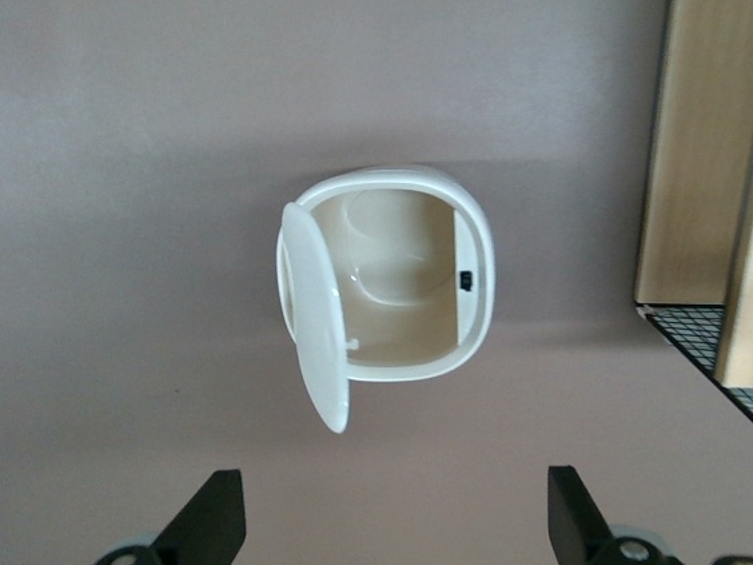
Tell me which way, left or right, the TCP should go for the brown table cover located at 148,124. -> left
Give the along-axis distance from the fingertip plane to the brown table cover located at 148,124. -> ~28.4 centimetres
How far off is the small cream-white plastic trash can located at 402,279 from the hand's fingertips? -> ~29.7 centimetres
